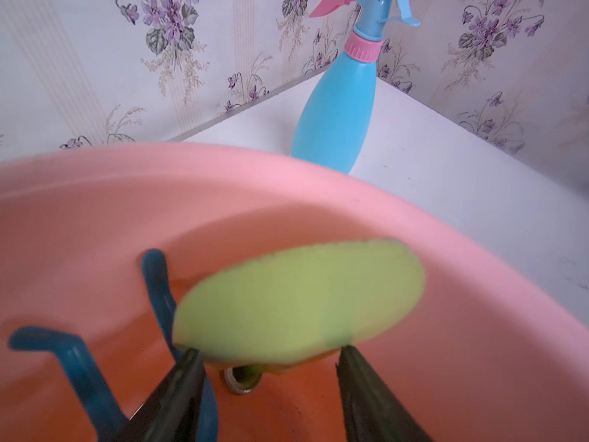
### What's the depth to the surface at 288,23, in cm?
39.5 centimeters

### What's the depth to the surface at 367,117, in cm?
26.8 centimeters

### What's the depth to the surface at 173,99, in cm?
30.6 centimeters

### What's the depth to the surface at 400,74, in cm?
57.4 centimeters

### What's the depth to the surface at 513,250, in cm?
33.3 centimeters

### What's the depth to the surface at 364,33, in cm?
21.5 centimeters

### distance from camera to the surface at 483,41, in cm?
47.0 centimeters

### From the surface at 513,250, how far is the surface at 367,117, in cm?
24.5 centimeters

